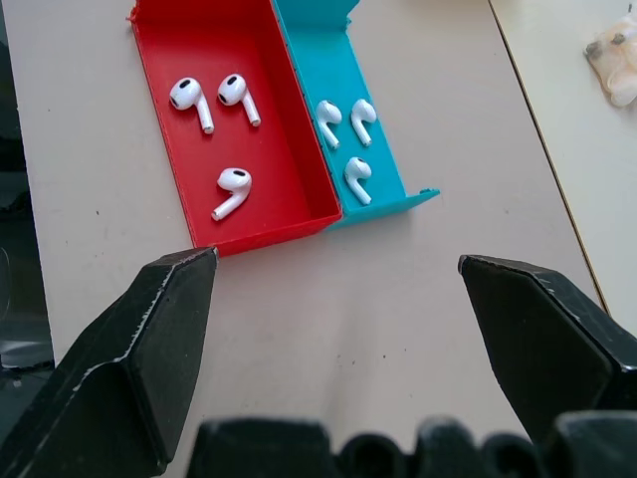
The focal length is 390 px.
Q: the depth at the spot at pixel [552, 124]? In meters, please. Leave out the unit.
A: 0.370
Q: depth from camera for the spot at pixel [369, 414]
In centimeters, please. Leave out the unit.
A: 21.3
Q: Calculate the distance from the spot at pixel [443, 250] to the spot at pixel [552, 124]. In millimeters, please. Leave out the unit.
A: 209
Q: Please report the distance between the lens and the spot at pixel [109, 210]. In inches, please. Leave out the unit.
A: 7.5
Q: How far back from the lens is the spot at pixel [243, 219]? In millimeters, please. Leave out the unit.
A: 213
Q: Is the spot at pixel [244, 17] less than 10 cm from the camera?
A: no
